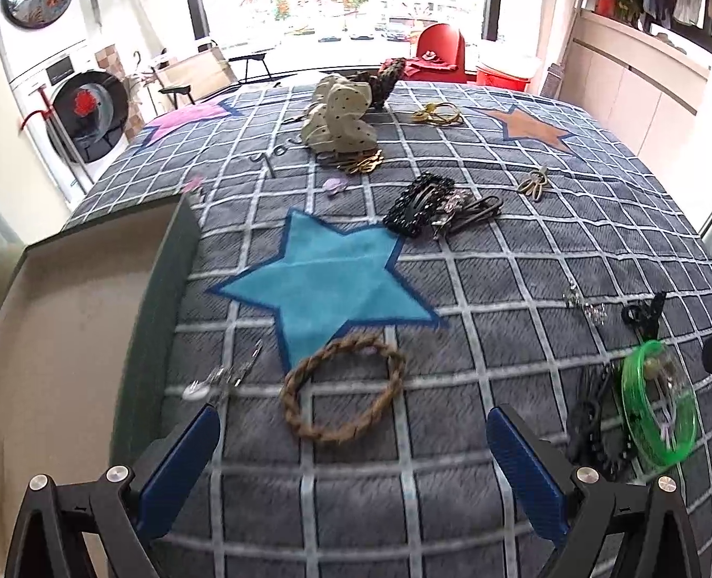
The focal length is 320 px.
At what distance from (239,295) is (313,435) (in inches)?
3.74

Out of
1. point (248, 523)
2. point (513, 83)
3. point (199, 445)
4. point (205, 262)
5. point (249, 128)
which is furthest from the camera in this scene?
point (513, 83)

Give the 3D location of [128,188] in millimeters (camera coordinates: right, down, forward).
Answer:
(-250, -117, 284)

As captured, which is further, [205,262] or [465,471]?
[205,262]

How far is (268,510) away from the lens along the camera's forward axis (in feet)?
0.371

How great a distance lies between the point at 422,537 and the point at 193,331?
0.160 metres

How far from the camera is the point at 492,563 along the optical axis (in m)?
0.093

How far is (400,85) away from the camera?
416 millimetres

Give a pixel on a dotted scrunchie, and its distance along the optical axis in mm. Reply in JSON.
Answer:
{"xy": [341, 116], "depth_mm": 254}

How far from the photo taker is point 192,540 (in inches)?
3.97

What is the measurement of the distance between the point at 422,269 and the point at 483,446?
106 millimetres

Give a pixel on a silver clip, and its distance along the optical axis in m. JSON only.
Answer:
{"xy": [223, 379], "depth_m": 0.152}

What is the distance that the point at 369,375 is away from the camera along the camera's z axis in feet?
0.500

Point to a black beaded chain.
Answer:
[594, 426]

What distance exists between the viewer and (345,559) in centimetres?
10.0

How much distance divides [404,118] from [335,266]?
23.1cm

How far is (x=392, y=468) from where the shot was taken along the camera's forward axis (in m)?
0.124

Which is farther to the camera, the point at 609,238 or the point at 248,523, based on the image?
the point at 609,238

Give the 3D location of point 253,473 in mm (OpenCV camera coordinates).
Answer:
(-46, 82, 123)

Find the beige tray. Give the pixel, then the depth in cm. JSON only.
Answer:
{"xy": [159, 321], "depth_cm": 15.7}

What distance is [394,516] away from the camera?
4.36 inches

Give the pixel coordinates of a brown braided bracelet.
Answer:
(344,389)
